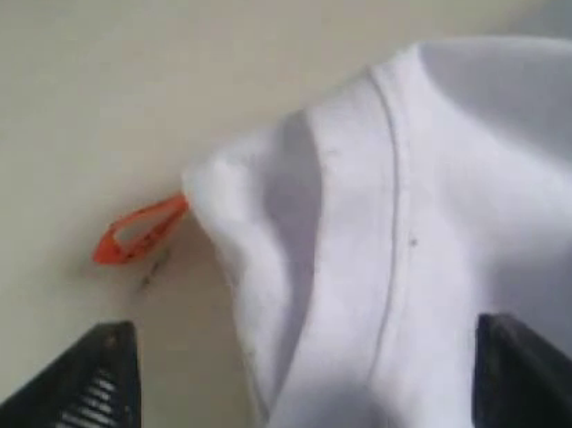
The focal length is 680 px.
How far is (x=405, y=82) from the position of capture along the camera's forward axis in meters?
0.151

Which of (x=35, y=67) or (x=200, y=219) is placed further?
(x=35, y=67)

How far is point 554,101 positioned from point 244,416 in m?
0.117

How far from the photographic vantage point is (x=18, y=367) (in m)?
0.221

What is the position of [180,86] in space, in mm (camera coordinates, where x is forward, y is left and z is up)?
(221, 34, 42)

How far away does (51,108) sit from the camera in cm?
23.7

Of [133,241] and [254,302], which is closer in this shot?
[254,302]

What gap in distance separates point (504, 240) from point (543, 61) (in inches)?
1.55

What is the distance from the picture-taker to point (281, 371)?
0.470 feet

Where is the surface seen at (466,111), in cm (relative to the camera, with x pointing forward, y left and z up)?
(15.2, -4.0, 2.3)

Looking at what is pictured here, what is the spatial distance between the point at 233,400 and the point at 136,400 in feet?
0.263

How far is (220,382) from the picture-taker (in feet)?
0.649

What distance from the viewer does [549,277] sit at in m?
0.149

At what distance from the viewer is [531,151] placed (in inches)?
5.94

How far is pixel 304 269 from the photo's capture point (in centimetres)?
14.7

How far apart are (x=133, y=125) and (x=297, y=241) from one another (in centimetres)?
9.8

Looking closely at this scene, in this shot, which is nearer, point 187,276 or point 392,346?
point 392,346

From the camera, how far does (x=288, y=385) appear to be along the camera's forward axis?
140 millimetres

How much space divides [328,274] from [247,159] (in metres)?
0.036

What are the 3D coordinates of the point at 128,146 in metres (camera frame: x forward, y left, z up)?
(0.223, 0.052, 0.022)

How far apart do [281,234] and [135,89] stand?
10.1 centimetres
